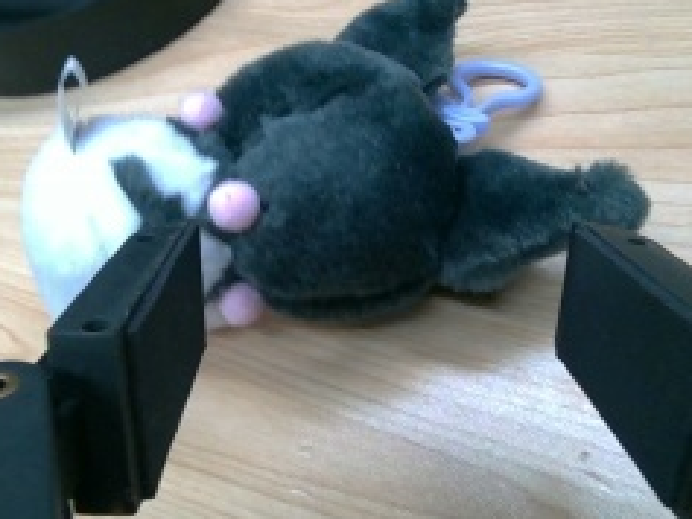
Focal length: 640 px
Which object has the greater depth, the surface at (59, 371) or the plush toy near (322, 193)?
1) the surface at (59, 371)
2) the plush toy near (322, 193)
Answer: 2)
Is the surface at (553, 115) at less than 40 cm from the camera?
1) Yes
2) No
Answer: 1)
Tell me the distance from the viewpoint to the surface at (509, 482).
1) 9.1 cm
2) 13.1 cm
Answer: 2)
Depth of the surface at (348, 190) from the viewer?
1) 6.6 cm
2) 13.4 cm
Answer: 2)
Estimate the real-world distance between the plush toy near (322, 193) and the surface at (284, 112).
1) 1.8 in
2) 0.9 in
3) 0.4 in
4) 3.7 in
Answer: 2)
